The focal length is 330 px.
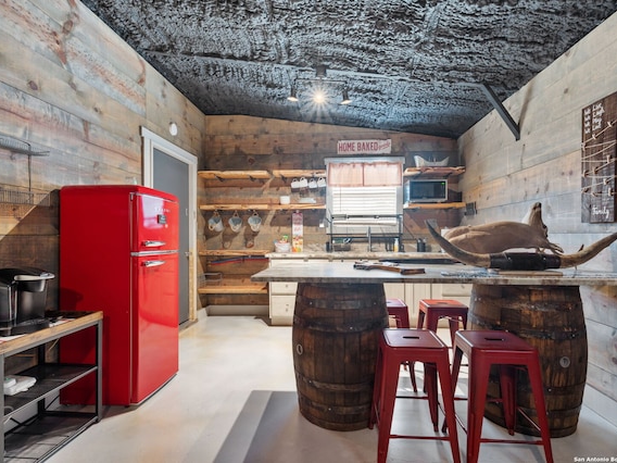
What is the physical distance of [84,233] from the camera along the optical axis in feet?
7.23

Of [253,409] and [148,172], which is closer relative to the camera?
[253,409]

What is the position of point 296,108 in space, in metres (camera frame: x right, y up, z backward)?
(-0.15, 1.58, -4.26)

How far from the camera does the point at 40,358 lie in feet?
6.92

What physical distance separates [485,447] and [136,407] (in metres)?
2.12

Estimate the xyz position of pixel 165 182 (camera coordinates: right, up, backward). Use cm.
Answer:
(-158, 55, -374)

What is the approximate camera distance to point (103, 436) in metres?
1.91

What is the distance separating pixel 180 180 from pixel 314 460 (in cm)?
339

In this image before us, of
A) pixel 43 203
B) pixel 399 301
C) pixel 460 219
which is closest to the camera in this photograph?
pixel 43 203

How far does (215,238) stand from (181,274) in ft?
2.91

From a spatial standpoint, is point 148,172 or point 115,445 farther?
point 148,172

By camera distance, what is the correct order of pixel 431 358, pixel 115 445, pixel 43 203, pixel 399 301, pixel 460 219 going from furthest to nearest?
pixel 460 219, pixel 399 301, pixel 43 203, pixel 115 445, pixel 431 358

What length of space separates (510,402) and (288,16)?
2.85 meters

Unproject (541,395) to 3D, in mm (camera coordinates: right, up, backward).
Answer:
(1049, -735, -1460)

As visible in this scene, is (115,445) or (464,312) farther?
(464,312)

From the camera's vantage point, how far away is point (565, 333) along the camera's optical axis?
5.53 ft

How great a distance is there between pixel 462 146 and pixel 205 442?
14.0 ft

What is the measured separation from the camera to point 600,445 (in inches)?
67.5

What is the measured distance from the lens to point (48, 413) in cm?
211

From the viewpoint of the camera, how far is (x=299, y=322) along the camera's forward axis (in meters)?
1.93

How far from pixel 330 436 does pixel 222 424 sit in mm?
665

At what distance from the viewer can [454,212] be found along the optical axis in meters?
4.53

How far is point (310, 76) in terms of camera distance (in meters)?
3.33
